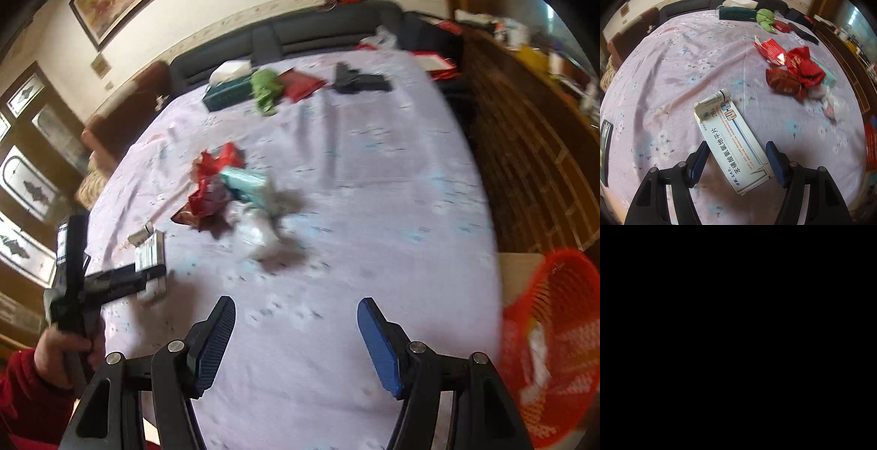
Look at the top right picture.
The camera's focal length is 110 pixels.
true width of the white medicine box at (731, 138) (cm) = 5.5
